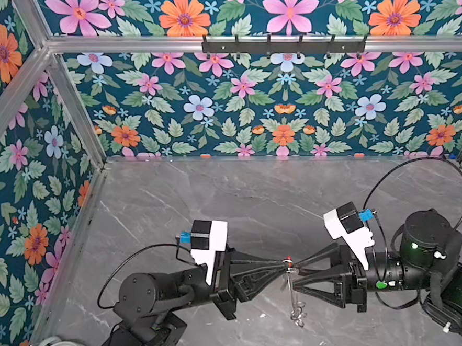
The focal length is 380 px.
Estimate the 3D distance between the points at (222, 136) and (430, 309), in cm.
84.6
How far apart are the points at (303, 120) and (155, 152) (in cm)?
49.4
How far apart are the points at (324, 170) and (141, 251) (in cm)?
83.3
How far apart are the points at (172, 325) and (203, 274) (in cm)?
9.1
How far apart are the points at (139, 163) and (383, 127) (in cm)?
77.9
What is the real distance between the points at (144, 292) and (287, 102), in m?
0.765
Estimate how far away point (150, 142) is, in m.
1.220
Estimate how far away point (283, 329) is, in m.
0.888
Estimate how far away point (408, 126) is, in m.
1.179
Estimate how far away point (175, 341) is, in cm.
58.1
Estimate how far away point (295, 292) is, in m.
0.956
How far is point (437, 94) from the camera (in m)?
1.089
